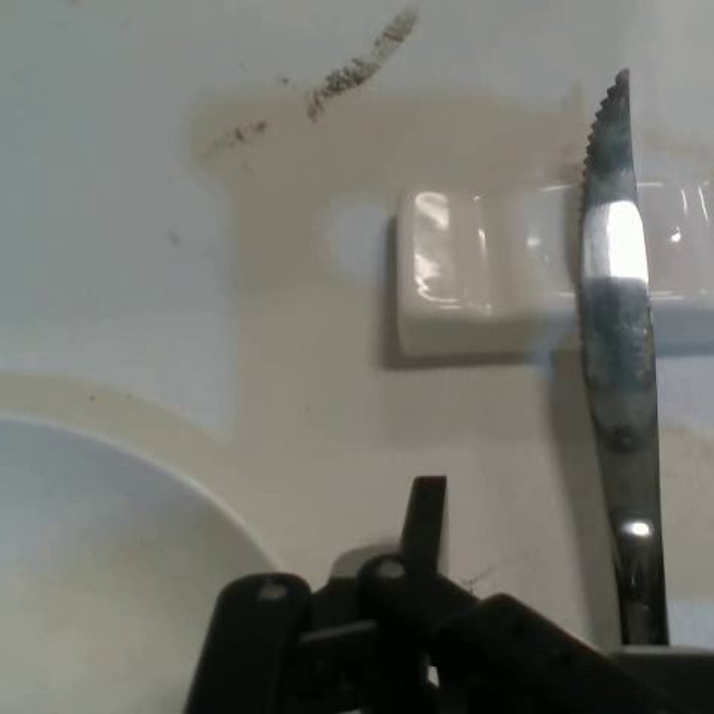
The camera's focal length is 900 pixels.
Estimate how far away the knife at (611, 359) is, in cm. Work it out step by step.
True size ≈ 1.7 cm
Edges: (584, 361), (654, 356)
Size in pixels = √((654 − 584)² + (361 − 356)²) = 70 px
Distance from the camera = focal length × true size / size in pixels = 900 × 1.7 / 70 = 21.9 cm
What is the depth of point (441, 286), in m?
0.217
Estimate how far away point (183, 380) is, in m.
0.224
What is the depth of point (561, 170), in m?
0.251
